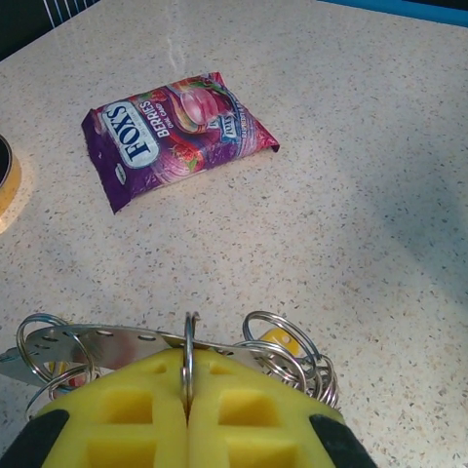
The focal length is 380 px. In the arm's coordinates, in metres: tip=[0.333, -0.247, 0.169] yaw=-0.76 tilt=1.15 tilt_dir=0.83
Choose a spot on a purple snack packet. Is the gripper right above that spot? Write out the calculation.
Purple snack packet: at (151, 138)
Spot straight below the gripper: (206, 466)
Gap right in the picture ≈ -0.042 m
Gap up in the picture ≈ 0.250 m
Picture right, in the arm's axes = (cos(yaw), sin(yaw)) = (cos(-0.76), sin(-0.76)) = (0.725, -0.689)
Picture up, in the arm's axes = (-sin(yaw), cos(yaw)) = (0.689, 0.725)
Move = gap right * picture right + gap up * picture up = -0.042 * (0.725, -0.689) + 0.250 * (0.689, 0.725) = (0.142, 0.210) m
New position = tip + move = (0.333, -0.247) + (0.142, 0.210) = (0.475, -0.037) m
Length of the move = sqrt(0.142^2 + 0.210^2) = 0.254 m
Lined up (within 0.02 m)? 0.254 >= 0.02, so no
